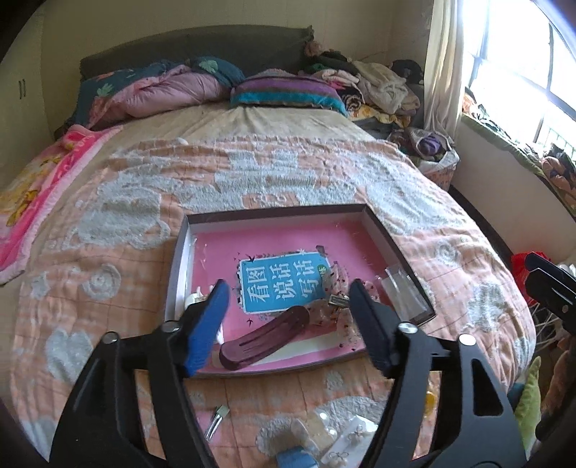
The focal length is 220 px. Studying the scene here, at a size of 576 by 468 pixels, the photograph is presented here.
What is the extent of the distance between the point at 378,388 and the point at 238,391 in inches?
6.01

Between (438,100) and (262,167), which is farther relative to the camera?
(438,100)

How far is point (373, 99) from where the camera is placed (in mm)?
1359

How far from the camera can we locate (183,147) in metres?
0.526

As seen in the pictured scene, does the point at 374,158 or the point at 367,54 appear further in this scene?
the point at 367,54

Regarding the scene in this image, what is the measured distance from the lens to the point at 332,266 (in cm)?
29.3

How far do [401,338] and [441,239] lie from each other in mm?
391

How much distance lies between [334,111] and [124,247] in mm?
1130

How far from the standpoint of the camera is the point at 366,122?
4.732ft

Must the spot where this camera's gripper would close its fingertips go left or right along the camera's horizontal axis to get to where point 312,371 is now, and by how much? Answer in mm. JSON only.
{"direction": "right", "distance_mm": 27}

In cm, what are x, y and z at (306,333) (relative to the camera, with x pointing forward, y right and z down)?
(22.7, 2.2, 11.6)

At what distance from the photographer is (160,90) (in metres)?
0.835

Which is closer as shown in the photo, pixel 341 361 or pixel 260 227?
pixel 341 361

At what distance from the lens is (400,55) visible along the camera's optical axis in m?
1.401

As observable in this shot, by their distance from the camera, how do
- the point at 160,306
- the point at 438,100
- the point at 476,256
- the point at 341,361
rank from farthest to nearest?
the point at 438,100, the point at 476,256, the point at 160,306, the point at 341,361

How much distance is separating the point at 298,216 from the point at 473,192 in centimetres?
170.7

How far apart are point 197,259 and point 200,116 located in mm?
820

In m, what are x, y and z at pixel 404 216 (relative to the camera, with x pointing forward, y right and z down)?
(0.413, 0.243, -0.026)

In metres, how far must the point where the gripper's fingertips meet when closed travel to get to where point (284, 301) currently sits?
0.137

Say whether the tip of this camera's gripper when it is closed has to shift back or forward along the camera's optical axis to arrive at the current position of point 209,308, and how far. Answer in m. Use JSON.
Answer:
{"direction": "back", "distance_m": 0.038}

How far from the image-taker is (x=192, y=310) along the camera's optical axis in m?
0.085

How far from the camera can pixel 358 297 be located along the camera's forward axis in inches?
3.92

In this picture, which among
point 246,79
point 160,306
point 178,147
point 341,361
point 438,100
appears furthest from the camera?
point 438,100

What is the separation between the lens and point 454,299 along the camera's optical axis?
0.266 m

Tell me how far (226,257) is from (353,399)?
0.244m

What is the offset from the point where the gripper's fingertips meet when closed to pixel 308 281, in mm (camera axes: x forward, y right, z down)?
(149, 27, 32)

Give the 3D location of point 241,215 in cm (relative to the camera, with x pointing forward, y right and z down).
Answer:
(33.1, -6.9, -2.1)
